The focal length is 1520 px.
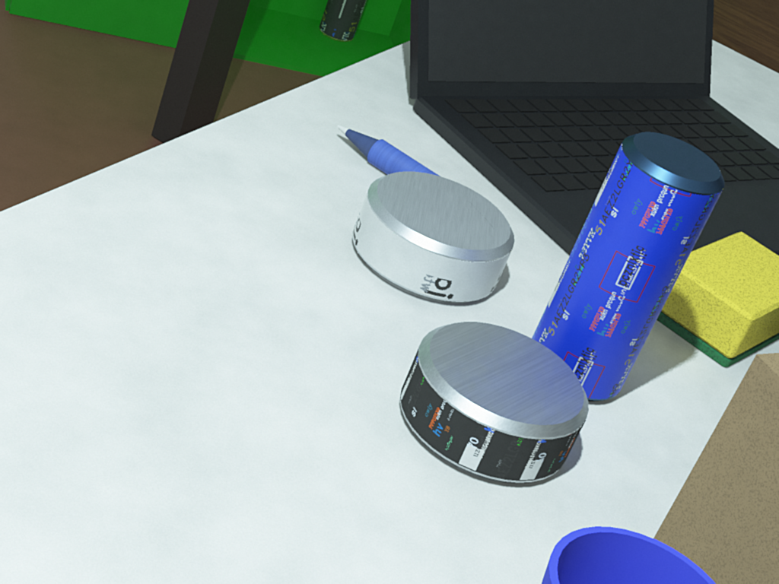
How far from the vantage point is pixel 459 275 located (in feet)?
2.628

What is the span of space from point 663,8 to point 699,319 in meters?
0.367

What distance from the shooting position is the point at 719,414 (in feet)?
2.666

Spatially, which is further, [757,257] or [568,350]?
[757,257]

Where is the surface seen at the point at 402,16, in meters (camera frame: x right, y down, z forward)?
(0.023, -0.511, 2.818)

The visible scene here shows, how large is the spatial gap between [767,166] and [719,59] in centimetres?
23.8

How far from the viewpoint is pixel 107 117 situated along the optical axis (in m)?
2.256

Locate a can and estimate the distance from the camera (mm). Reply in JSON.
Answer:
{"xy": [433, 237], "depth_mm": 796}

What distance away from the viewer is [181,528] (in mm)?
601

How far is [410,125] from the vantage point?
98.9cm

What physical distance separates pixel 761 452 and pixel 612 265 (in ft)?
0.483

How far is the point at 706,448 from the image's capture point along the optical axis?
2.110 ft

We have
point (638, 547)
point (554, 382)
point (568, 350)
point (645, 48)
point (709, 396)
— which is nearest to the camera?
point (638, 547)

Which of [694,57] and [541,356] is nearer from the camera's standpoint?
[541,356]

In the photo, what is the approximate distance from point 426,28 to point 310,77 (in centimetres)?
163.5

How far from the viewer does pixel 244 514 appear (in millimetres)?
620

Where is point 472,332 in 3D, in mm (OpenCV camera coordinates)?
(40, 20, 729)

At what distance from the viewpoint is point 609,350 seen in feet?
2.484
